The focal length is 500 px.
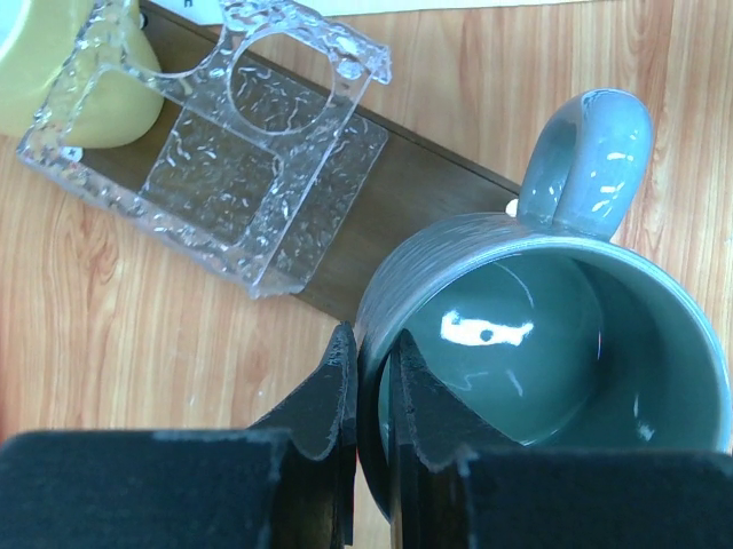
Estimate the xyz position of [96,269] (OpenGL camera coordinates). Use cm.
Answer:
(-15.8, 0.3, -29.3)

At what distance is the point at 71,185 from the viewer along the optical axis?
17.9 cm

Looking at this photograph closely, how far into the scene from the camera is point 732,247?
10.01 inches

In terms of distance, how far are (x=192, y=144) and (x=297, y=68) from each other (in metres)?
0.074

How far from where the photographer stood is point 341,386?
0.097m

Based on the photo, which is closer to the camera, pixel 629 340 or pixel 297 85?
pixel 629 340

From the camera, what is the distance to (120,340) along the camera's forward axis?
0.291 meters

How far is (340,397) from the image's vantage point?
0.091m

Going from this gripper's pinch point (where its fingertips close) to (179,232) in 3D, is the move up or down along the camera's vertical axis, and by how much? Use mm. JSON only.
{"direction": "up", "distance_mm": 33}

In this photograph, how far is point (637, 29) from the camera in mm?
260

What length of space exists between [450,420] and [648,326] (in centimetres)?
9.1

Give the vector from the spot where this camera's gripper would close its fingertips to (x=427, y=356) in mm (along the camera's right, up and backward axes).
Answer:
(18, -9, -21)

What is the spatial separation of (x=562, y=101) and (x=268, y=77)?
0.156 meters

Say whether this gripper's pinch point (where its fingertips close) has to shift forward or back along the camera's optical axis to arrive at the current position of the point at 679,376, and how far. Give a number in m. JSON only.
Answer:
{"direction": "back", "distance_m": 0.019}

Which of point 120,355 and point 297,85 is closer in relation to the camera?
point 297,85

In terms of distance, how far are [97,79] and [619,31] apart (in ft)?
0.833

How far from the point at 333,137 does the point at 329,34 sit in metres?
0.038

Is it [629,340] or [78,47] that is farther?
[78,47]

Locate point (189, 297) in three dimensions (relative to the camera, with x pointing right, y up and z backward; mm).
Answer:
(-101, -14, -287)

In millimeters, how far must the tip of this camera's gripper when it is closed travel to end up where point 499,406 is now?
56

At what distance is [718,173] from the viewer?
25.5 cm

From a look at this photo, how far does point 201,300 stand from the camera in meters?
0.286

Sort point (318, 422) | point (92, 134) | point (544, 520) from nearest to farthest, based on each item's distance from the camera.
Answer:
1. point (544, 520)
2. point (318, 422)
3. point (92, 134)

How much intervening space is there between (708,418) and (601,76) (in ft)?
0.675

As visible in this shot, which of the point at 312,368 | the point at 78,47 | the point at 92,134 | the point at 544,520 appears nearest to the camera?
the point at 544,520

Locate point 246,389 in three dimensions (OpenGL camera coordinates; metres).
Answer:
(-0.068, -0.065, -0.283)

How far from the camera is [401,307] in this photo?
0.374 ft
